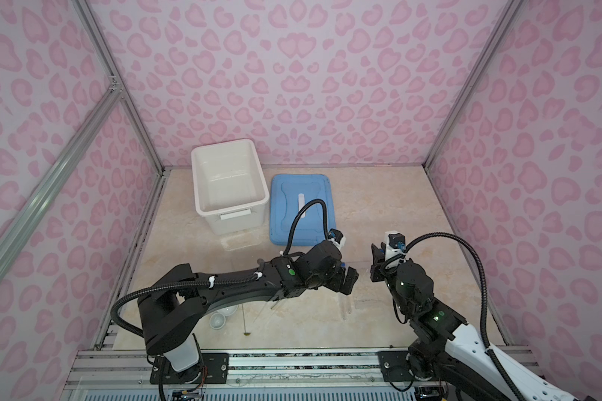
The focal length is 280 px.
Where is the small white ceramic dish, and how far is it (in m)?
(217, 320), 0.822 m
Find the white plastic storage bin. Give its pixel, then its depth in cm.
(230, 188), 115.4 cm
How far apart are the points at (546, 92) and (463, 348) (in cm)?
67.8
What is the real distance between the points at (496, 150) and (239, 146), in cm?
87.1
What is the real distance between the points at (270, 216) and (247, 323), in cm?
37.7
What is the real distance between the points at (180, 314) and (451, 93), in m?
1.108
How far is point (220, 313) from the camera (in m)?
0.812
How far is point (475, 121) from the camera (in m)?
0.967
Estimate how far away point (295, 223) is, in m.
0.621
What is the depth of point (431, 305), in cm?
62.3
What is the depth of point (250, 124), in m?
1.107
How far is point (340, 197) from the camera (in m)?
1.126
